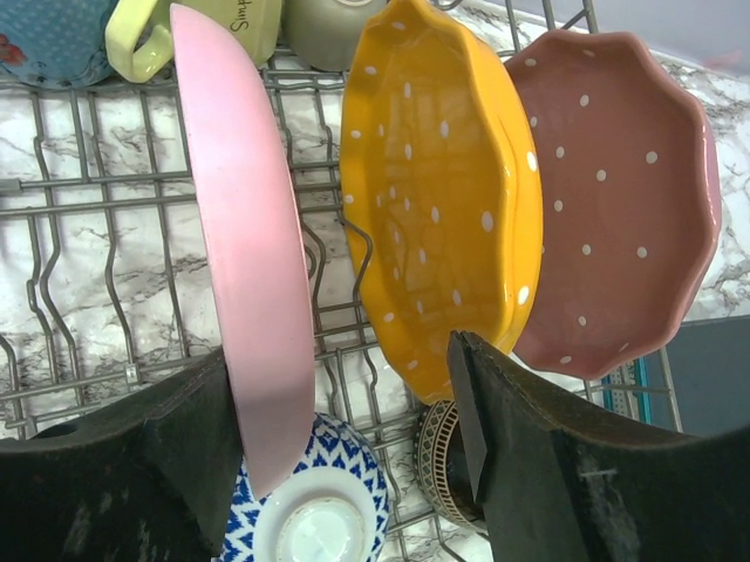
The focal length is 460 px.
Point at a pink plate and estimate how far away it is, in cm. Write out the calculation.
Pixel: (243, 184)
Edge pixels: (207, 252), (300, 236)
Size in pixels = sqrt((300 - 207)^2 + (252 - 236)^2) = 94 px
True size: about 2.3 cm
Distance = focal length * true size / size in pixels = 460 * 2.3 / 94 = 11.3 cm
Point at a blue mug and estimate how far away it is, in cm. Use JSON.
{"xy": [50, 38], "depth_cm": 22.8}
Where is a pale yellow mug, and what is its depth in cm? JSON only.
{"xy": [253, 20], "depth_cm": 25.7}
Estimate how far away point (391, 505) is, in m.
0.321
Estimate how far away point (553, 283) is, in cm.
28.8
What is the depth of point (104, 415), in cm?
8.6
